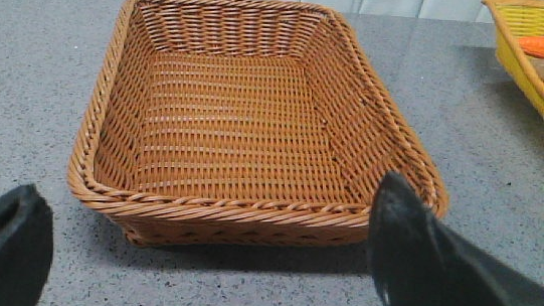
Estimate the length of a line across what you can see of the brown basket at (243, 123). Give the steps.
Actual span ≈ 24.0 cm
Edges: (83, 120), (403, 120)
Span in the image = 403 - 83 = 320 px
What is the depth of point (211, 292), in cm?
31.6
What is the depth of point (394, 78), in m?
0.59
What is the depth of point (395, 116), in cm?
39.0
